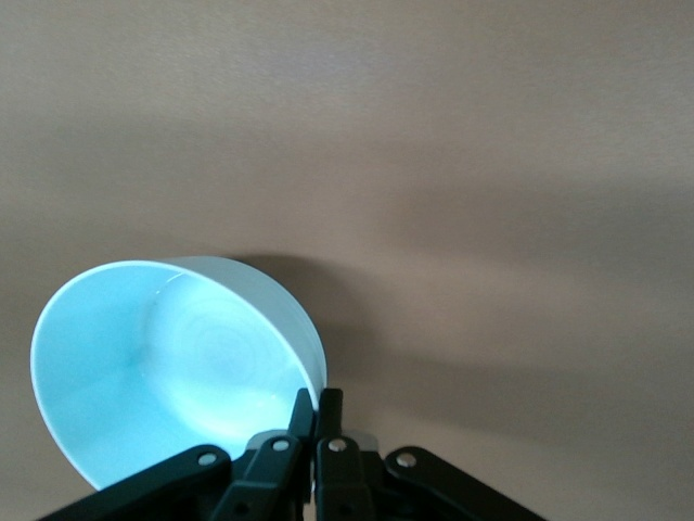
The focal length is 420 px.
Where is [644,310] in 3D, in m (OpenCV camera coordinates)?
(0.125, 0.021, 0.176)

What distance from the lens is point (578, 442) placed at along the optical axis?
0.198m

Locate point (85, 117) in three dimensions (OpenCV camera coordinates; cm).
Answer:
(-12.5, -6.8, 19.6)

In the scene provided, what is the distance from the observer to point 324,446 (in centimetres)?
11.7

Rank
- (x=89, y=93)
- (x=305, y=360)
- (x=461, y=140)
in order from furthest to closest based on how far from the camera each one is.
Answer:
(x=89, y=93)
(x=461, y=140)
(x=305, y=360)

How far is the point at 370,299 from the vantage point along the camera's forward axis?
0.639 ft

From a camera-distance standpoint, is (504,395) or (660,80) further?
(504,395)

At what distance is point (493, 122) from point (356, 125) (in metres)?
0.055

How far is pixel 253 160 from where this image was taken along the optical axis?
18.7cm

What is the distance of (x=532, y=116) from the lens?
6.40 inches

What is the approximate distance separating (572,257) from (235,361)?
0.513 ft

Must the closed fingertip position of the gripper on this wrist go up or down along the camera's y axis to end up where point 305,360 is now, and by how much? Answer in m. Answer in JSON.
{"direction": "up", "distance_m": 0.025}

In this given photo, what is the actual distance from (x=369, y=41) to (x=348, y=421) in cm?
17.7

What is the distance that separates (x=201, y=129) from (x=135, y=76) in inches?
1.48

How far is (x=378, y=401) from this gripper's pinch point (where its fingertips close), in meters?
0.053

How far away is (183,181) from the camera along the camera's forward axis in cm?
19.6

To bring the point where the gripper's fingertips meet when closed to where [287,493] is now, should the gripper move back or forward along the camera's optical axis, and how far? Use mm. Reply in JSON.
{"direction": "back", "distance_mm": 67}

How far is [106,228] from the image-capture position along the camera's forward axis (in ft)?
0.691

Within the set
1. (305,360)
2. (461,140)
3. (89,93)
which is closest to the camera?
(305,360)

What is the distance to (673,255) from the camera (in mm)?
168

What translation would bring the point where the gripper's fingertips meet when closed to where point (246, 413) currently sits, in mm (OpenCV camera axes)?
(-39, 13, 37)

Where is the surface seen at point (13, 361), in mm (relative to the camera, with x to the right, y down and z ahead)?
(-201, 60, 248)

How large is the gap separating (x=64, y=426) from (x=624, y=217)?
0.784ft

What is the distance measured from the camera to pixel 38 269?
8.88 inches

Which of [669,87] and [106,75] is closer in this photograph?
[669,87]

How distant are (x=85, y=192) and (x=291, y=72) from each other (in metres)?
0.121
